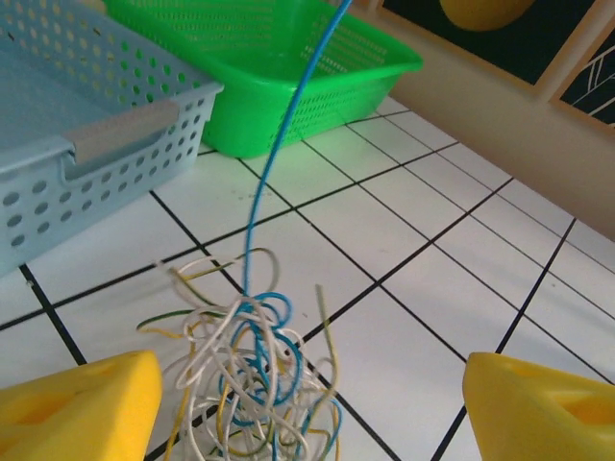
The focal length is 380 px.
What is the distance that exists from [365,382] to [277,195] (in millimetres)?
183

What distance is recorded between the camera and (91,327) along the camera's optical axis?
0.681ft

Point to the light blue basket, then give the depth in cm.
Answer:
(58, 183), 20.6 cm

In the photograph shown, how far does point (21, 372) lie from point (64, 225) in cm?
8.9

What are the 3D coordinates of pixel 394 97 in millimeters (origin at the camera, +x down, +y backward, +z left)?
(-260, -729, -171)

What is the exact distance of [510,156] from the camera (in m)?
0.626

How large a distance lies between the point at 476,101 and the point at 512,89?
5.7 cm

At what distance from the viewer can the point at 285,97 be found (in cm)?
30.0

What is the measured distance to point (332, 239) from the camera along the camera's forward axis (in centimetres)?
32.8

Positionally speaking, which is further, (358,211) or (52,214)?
(358,211)

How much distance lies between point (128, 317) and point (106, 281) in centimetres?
2.9

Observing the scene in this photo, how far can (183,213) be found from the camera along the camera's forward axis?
0.965 ft

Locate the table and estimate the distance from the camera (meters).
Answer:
(461,250), 0.382 meters

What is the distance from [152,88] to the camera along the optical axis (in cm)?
32.3

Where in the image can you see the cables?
(252, 376)

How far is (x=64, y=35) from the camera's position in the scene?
0.333m

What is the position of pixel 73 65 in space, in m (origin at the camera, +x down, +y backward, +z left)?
(-0.154, -0.346, 0.214)

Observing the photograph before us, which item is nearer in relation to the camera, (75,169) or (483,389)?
(483,389)

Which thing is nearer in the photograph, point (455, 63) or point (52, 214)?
point (52, 214)

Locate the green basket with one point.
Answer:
(286, 95)

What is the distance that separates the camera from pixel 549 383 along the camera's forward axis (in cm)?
7.3
